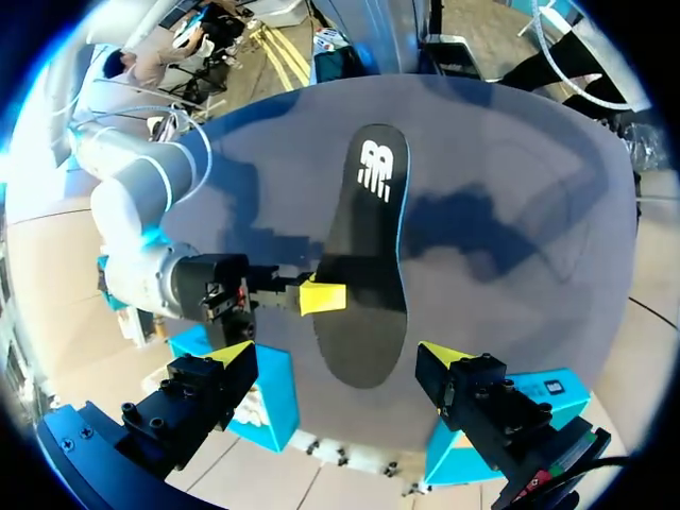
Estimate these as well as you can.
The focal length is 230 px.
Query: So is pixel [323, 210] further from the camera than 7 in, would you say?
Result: yes
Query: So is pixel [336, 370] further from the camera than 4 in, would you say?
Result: yes
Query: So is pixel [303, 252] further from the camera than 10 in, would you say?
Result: yes
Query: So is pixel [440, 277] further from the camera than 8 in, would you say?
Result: yes
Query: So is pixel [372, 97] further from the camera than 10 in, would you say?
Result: yes
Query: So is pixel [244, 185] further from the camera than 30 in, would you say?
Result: no
